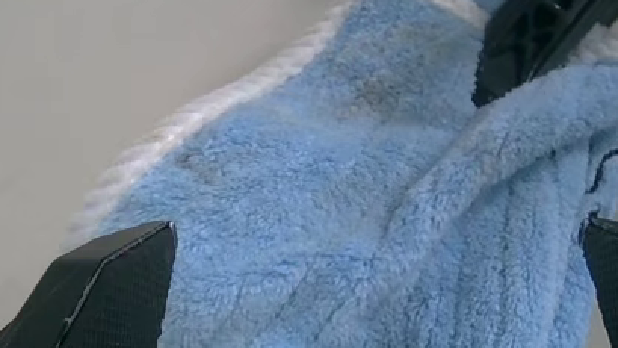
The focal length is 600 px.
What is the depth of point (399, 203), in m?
0.165
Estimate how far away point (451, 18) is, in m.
0.211
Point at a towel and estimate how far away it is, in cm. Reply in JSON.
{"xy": [380, 303], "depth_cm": 14.7}
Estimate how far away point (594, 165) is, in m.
0.173
